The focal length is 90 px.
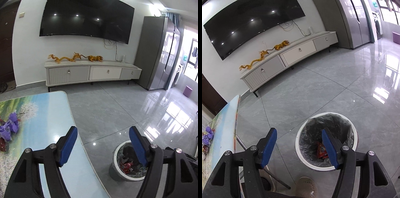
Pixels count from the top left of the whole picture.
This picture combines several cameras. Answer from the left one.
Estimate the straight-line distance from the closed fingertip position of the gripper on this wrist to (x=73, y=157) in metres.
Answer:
0.147

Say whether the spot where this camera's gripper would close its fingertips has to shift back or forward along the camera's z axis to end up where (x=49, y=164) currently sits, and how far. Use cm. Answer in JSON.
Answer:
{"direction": "back", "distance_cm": 8.1}

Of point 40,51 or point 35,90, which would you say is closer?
point 40,51

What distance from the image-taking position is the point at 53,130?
254mm

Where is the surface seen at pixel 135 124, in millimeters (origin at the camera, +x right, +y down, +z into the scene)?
(400, 281, 962)

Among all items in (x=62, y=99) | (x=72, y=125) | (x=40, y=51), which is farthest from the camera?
(x=40, y=51)

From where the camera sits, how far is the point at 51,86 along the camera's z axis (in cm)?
116.6

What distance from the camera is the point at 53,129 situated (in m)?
0.259

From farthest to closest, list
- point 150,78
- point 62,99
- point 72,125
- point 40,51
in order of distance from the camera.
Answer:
point 150,78 > point 40,51 > point 62,99 > point 72,125

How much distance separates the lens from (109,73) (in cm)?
151.4

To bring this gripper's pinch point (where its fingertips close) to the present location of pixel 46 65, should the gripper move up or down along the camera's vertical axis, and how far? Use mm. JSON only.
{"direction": "up", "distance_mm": 467}

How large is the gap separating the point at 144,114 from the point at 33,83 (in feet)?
5.783

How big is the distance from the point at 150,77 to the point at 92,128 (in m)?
1.576

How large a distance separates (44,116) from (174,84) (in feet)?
12.399

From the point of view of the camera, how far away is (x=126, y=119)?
101.1 centimetres

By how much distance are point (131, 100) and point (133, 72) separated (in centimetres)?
70.0

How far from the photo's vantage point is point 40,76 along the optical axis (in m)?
1.265

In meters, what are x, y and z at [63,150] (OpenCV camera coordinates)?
(-0.031, 0.043, 0.067)

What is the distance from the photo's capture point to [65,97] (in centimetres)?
40.7

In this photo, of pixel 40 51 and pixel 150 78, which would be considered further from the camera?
pixel 150 78

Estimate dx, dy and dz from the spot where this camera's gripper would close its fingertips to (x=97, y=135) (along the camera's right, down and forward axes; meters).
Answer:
(-0.023, 0.280, 0.666)

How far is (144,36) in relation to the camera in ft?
5.009

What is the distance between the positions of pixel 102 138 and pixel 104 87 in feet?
3.268

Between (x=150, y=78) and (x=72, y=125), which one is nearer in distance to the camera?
(x=72, y=125)

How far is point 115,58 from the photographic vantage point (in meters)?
1.716

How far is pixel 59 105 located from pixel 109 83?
58.96 inches

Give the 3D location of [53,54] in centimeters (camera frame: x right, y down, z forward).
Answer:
(-68.9, -67.7, 117.9)
